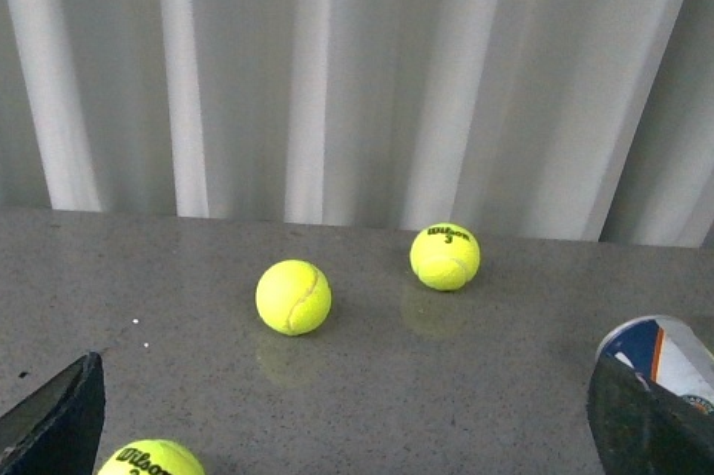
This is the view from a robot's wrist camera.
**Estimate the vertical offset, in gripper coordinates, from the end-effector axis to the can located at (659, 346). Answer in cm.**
Down by 18.4 centimeters.

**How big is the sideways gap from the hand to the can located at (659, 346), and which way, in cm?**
Right by 24.5 centimeters.

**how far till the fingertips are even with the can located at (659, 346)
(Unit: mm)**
Roughly 237 millimeters.

